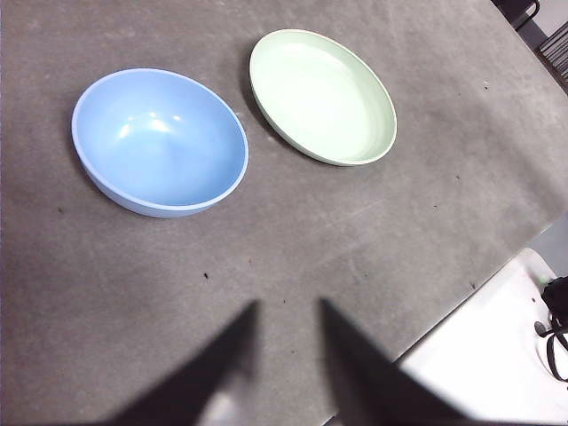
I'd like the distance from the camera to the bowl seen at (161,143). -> 37.0 centimetres
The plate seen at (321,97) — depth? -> 51.1 centimetres
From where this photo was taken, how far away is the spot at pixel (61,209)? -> 31.7 centimetres
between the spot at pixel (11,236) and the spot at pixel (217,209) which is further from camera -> the spot at pixel (217,209)
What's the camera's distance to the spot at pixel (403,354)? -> 39.7 centimetres
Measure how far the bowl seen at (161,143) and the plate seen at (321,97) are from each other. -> 22.7 centimetres
